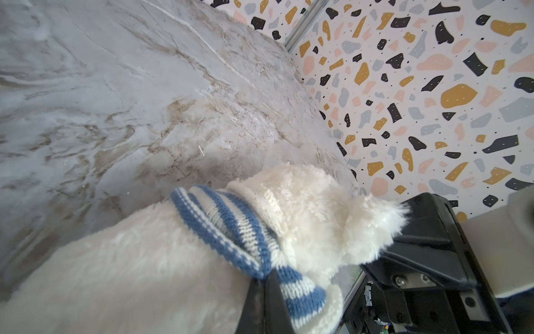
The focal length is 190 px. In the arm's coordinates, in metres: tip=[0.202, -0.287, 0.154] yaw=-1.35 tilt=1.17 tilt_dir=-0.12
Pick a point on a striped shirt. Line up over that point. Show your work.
Striped shirt: at (231, 228)
Going straight down, the gripper lands at: (172, 298)
Offset right in the image ~ -0.021 m, after correcting for the viewing angle (in raw pixels, the point is right of the landing spot)
Offset up in the image ~ 0.022 m
Image right, in the arm's axes = (cos(yaw), sin(yaw)) = (cos(-1.35), sin(-1.35)) = (0.219, -0.976)
Image up, in the arm's axes = (-sin(yaw), cos(yaw)) = (0.976, 0.219)
Move = offset right * image right + offset up * image up = -0.021 * (0.219, -0.976) + 0.022 * (0.976, 0.219) = (0.017, 0.025) m
New position = tip + move = (0.202, -0.287) + (0.017, 0.025) = (0.219, -0.262) m
Length of the move = sqrt(0.017**2 + 0.025**2) = 0.030 m
Lined up before moving (within 0.02 m)? 0.030 >= 0.02, so no
